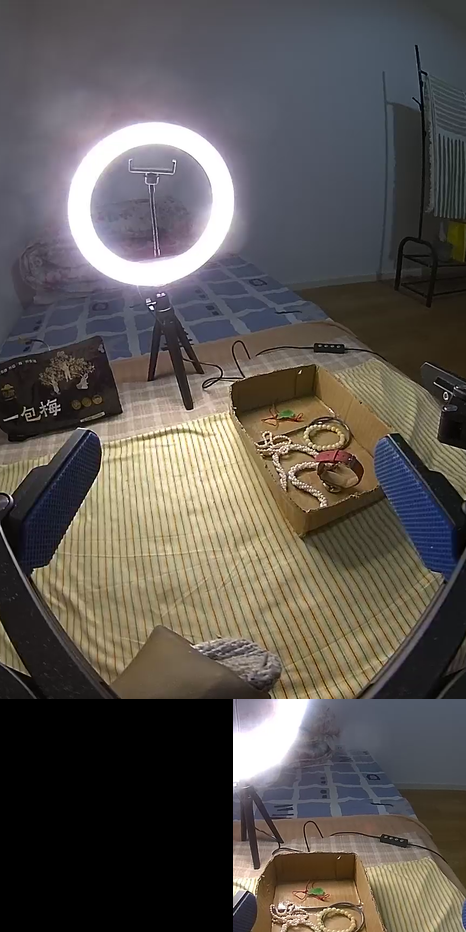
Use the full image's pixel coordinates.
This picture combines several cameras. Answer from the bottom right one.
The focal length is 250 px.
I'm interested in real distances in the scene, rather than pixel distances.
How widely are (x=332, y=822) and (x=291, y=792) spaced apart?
32.7cm

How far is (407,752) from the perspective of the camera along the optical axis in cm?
180.3

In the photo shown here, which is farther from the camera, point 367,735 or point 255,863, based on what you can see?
point 367,735

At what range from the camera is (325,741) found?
1213 millimetres

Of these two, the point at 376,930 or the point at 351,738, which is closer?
the point at 376,930

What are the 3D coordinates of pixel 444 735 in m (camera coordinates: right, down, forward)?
(0.736, -0.622, 1.761)

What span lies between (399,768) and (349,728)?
0.50 metres

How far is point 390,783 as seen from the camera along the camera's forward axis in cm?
107.8

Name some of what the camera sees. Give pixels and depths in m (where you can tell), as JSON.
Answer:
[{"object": "shallow brown cardboard box", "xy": [372, 903], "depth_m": 0.355}, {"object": "cream bead bracelet", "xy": [338, 921]}, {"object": "inline black switch", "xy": [395, 840], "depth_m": 0.603}]

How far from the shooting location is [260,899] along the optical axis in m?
0.36

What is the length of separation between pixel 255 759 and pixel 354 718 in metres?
1.33

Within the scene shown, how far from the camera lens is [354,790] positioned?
3.272 feet

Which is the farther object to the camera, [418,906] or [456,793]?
[456,793]

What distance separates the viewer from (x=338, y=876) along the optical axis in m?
0.48

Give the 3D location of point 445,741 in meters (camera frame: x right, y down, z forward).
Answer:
(0.744, -0.582, 1.782)

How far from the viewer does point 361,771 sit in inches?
48.73

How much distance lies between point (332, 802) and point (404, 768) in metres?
1.14

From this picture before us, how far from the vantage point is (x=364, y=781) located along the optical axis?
43.16 inches
